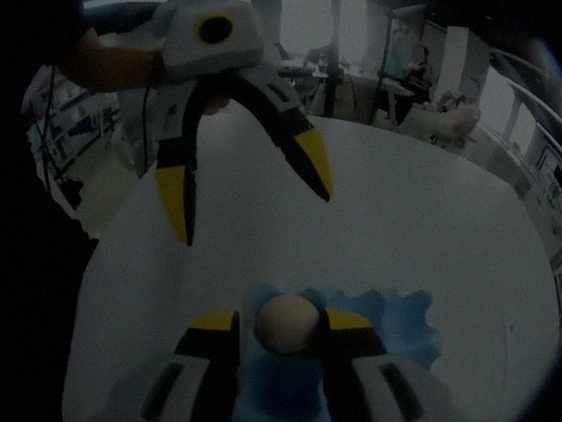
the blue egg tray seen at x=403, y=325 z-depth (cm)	11.5
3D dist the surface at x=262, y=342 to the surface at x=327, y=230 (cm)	13.2
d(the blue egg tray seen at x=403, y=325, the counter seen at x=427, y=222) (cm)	16.2
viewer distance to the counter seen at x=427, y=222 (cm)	21.4
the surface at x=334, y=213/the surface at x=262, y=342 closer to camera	surface at x=262, y=342
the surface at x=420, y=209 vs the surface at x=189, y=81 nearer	surface at x=189, y=81
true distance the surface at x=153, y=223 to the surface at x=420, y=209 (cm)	35.3
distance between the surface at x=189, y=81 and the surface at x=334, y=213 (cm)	19.4
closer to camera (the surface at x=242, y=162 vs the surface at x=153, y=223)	surface at x=153, y=223
